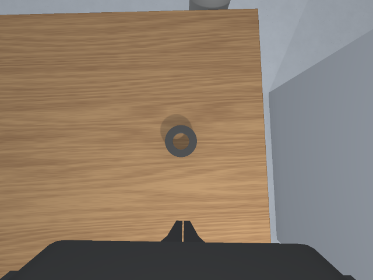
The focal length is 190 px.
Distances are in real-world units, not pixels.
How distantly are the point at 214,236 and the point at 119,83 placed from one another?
351mm

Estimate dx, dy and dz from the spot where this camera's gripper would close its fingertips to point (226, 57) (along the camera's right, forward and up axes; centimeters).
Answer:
(8.2, 26.1, 22.0)

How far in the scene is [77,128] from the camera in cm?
36.5

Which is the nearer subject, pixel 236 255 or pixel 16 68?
pixel 236 255

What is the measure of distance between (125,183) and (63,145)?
5.52 inches

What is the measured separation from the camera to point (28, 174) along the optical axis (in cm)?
36.0

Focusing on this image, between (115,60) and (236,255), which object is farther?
(115,60)

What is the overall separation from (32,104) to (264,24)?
120.7cm

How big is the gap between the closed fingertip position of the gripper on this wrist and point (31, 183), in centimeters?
38.2

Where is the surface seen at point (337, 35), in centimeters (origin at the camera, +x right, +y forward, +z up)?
(88.2, 110.3, 60.7)

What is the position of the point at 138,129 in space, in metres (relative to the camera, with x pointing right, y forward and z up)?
(-0.094, 0.368, 0.020)

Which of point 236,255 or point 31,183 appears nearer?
point 236,255

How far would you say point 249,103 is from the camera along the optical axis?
1.231ft

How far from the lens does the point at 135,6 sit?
1078mm

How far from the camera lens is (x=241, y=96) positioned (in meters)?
0.38

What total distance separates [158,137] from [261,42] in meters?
1.04

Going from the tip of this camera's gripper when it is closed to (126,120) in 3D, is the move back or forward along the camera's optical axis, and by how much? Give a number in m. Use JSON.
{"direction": "forward", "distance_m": 0.252}

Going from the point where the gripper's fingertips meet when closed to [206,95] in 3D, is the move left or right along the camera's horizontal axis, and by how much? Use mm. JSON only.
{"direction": "right", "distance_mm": 41}

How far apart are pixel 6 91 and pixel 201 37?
39.3 centimetres

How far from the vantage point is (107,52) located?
371mm

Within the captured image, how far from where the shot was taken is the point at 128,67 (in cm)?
37.1

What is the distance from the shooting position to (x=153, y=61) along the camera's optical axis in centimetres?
37.3

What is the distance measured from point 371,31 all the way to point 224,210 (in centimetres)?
60.2

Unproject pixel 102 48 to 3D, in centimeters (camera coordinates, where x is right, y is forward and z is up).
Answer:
(-16.5, 37.1, 18.0)

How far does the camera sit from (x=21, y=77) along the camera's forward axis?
0.37 meters
